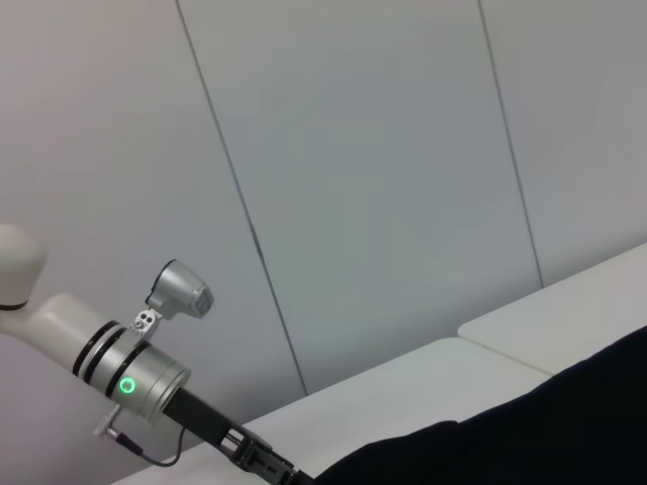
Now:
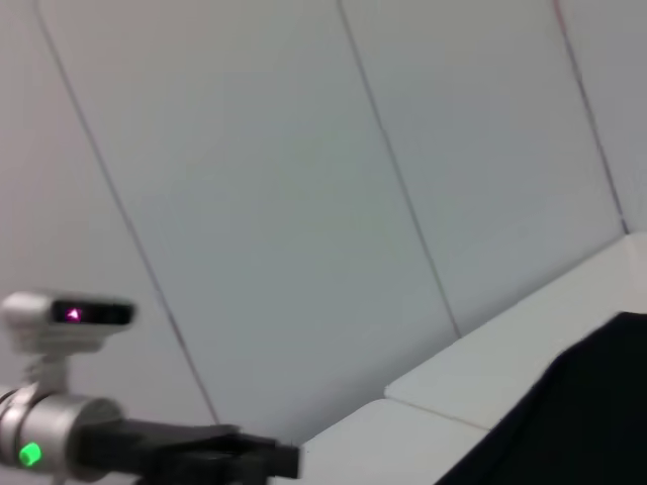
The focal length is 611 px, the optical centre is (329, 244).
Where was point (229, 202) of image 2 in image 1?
[322, 117]
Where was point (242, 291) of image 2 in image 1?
[324, 211]
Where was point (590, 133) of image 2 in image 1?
out of view
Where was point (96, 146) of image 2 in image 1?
[195, 43]
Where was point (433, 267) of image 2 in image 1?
[525, 210]
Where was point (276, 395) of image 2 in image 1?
[346, 318]
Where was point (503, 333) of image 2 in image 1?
[593, 288]
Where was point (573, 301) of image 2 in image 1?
out of view
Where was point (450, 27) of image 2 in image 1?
out of view
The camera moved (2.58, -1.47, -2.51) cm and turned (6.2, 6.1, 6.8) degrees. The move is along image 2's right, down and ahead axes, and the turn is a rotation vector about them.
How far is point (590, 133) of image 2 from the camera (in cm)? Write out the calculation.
Match in image 1: out of view, so can't triangulate
Estimated depth ≈ 106.9 cm
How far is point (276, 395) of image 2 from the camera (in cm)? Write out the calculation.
Match in image 1: (346, 318)
Lens distortion: small
Corrected for the turn = (346, 318) rotated by (-6.2, -6.1, -6.8) degrees = (293, 388)
Shift in x = 293 − 276 = 17 px
Pixels from centre = 293 − 329 = -36 px
Depth = (focal length × move right − pixels from centre × move ahead) ÷ shift = (611 × 2.58 − (-36) × (-2.51)) ÷ 17 = (1576.38 − 90.36) ÷ 17 = 1486.02 ÷ 17 = 87.4 cm
